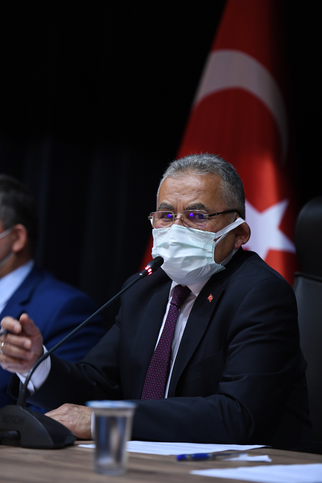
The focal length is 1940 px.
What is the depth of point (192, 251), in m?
3.600
